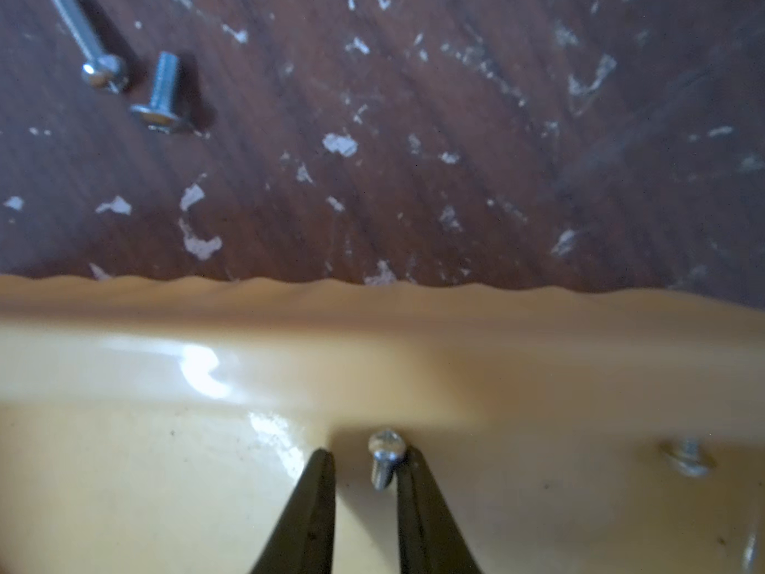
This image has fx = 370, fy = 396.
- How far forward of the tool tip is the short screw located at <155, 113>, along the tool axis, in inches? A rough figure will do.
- 1 inch
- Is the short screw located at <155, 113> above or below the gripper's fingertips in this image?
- above
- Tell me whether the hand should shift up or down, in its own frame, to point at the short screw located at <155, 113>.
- up
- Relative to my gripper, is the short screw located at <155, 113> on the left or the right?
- left
